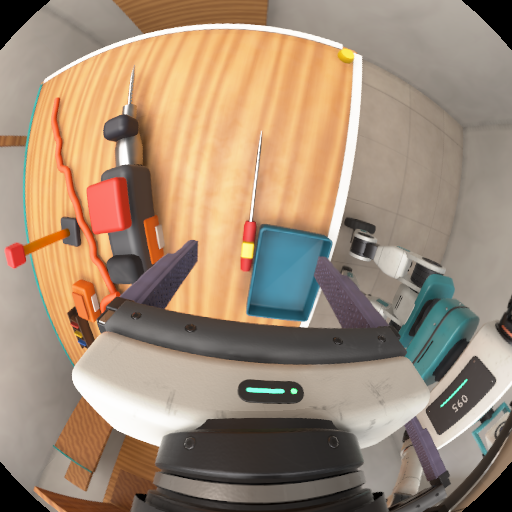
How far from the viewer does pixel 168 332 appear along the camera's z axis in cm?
6.4

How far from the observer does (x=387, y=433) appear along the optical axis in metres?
0.044

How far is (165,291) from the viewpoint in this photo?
12.5 centimetres

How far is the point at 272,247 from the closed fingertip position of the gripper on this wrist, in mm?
250

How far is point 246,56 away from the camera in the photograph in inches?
11.69

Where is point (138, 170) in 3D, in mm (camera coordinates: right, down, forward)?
(-242, -176, 332)

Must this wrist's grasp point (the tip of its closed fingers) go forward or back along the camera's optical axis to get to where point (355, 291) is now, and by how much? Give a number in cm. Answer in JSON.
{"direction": "back", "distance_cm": 7.1}

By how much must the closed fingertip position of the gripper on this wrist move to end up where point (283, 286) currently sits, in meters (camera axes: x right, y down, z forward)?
(0.067, 0.074, 0.281)

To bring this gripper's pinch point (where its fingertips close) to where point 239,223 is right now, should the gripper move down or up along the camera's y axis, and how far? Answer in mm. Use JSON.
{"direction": "up", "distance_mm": 76}

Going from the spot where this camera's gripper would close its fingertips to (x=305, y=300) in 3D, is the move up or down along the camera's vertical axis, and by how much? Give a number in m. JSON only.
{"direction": "down", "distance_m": 0.115}

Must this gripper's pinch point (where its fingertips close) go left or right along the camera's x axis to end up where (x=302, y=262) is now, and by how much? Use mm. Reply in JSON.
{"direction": "right", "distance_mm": 110}

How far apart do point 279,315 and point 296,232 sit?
8.48 inches

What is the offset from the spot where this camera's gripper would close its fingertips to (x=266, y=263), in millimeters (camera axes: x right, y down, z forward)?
(23, 15, 260)

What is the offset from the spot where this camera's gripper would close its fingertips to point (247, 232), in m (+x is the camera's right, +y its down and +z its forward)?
(-0.020, -0.053, 0.213)

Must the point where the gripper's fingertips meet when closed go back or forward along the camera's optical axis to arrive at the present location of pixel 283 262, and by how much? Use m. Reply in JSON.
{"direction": "forward", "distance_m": 0.259}

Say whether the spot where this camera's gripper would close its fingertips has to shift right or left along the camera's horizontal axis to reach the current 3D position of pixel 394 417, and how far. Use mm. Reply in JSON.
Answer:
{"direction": "right", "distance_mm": 43}

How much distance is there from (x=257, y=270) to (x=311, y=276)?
136 mm

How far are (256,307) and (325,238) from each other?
0.805 ft

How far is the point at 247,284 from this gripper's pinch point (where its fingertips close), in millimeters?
295

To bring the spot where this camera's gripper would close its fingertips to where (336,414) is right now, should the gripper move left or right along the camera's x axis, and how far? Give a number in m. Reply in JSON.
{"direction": "right", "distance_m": 0.020}
